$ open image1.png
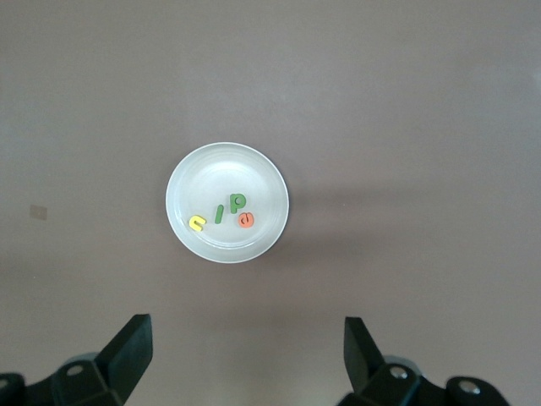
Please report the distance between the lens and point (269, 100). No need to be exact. About 52 centimetres.
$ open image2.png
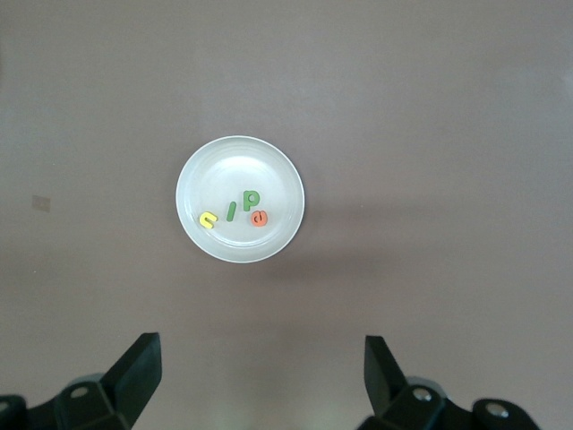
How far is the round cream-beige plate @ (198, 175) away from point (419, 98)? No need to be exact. They're about 36 centimetres apart.
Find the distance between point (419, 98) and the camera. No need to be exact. Maybe 52 centimetres.
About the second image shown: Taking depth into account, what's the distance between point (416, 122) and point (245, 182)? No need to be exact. Best guess: 28 centimetres.
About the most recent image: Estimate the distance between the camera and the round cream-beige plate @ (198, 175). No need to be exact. 55 centimetres or so.
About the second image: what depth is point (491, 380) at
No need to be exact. 60 centimetres from the camera.
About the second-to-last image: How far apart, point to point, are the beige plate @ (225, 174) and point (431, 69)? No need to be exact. Best guess: 36 centimetres.
